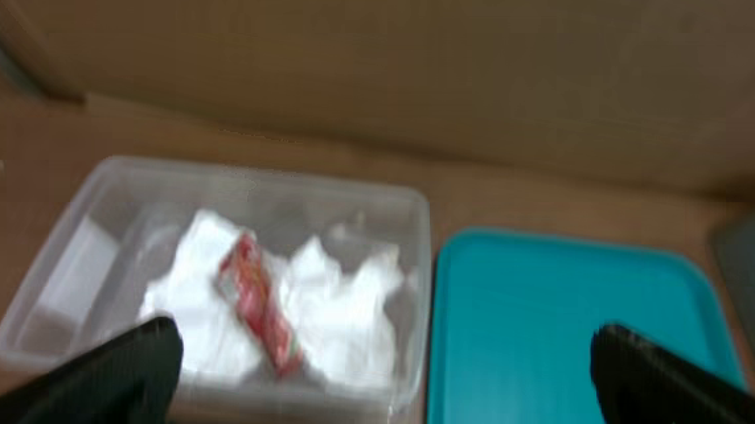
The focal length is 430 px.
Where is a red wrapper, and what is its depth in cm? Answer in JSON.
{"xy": [245, 287], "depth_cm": 41.6}
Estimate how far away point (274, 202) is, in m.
0.419
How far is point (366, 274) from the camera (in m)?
0.439
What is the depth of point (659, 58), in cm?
39.9
